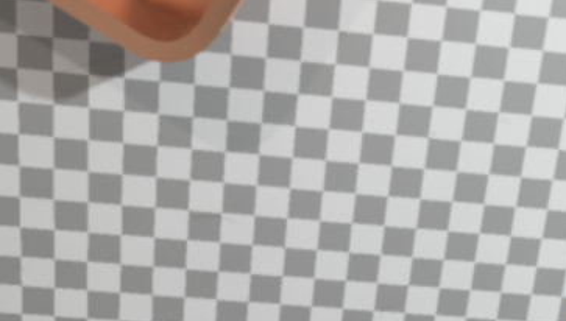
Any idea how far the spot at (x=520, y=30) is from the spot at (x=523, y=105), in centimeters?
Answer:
3 cm.
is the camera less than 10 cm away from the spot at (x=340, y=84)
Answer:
No.
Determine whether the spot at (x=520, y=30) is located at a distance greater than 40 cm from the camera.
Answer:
No.
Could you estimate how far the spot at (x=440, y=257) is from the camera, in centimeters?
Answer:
26 cm.
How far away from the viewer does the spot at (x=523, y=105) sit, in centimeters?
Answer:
24 cm.
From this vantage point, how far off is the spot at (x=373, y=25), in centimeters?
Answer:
23 cm.
